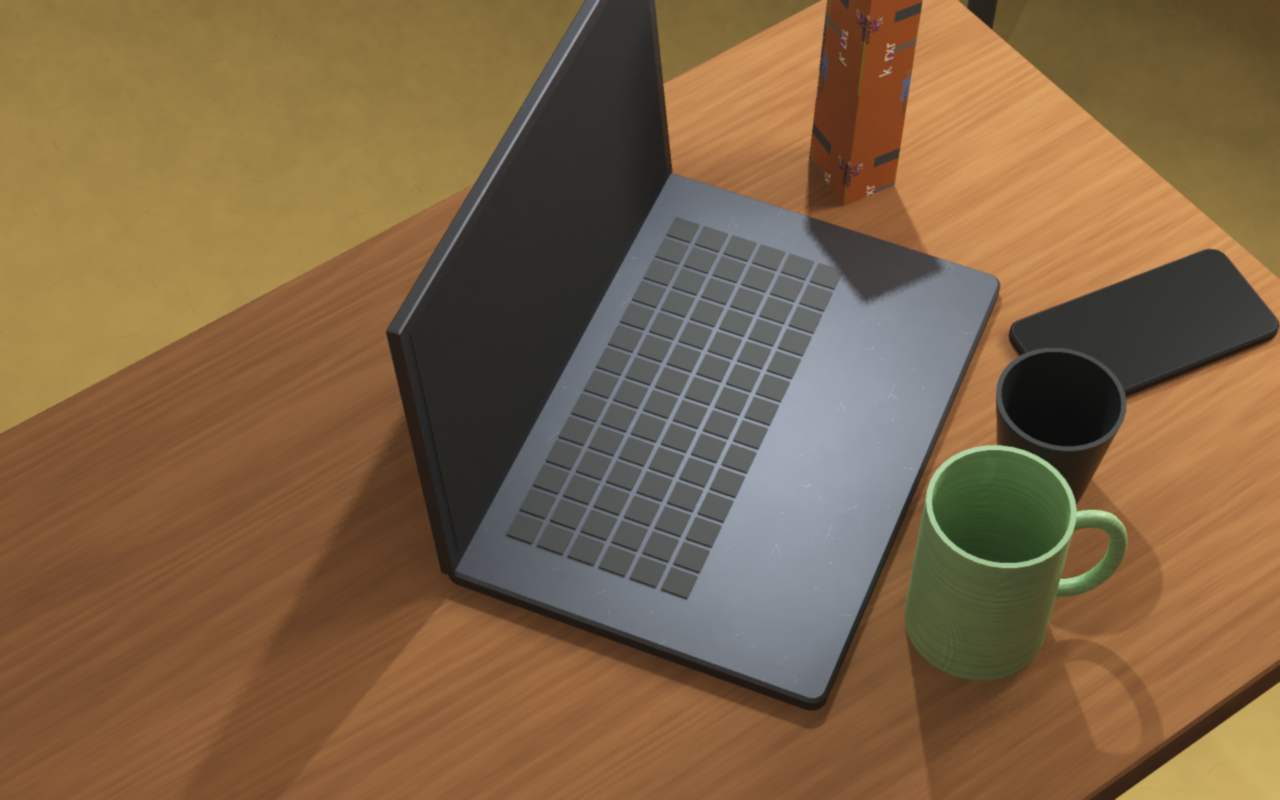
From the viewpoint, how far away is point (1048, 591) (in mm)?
1470

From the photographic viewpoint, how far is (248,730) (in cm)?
148.7

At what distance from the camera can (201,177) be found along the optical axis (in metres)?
2.65

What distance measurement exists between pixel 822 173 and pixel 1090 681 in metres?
0.40

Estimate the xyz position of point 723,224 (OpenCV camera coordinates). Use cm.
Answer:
(5.2, -11.0, 170.5)

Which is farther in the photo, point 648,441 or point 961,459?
point 648,441

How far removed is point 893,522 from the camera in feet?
5.15

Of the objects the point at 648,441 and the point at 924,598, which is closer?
the point at 924,598

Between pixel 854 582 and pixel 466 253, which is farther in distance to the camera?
pixel 854 582

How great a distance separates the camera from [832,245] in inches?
66.82

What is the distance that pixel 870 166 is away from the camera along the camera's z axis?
171.6 centimetres

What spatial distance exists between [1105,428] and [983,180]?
0.807 feet

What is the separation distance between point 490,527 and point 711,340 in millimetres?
190

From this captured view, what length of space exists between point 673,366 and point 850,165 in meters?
0.18

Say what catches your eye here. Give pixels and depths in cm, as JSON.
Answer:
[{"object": "mug", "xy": [998, 524], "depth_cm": 153.2}, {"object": "laptop", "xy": [671, 385], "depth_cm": 162.5}]

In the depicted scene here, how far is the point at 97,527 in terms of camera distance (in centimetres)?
156.6

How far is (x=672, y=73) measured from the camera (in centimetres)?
275.3

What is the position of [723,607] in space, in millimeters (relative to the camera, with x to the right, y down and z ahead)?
(47, 116, 1530)
